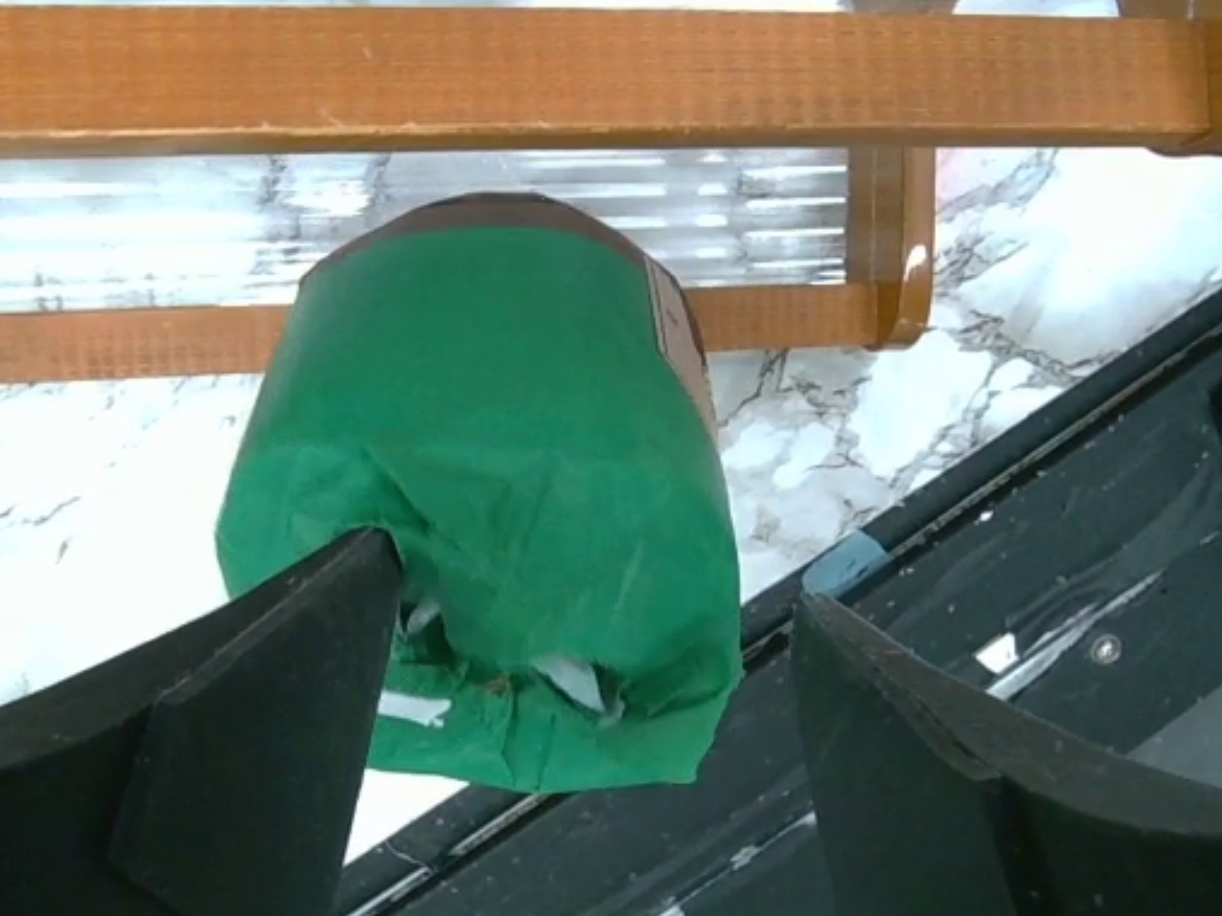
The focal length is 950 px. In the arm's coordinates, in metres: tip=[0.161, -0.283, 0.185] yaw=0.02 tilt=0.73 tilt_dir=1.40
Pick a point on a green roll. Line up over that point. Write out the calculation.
Green roll: at (488, 389)
Where the gripper would land: (556, 589)
Error right in the image ~ -0.011 m
Error up in the image ~ 0.035 m
Image right, in the arm's axes = (cos(yaw), sin(yaw)) = (cos(0.02), sin(0.02)) = (1.000, 0.020)
Image up, in the arm's axes = (-sin(yaw), cos(yaw)) = (-0.020, 1.000)
Move = error right * image right + error up * image up = -0.011 * (1.000, 0.020) + 0.035 * (-0.020, 1.000) = (-0.012, 0.035) m
Goal = tip + move = (0.161, -0.283) + (-0.012, 0.035) = (0.149, -0.248) m
Length of the move = sqrt((-0.012)**2 + 0.035**2) = 0.037 m
Lined up to begin with (within 0.02 m)? 0.037 >= 0.02, so no
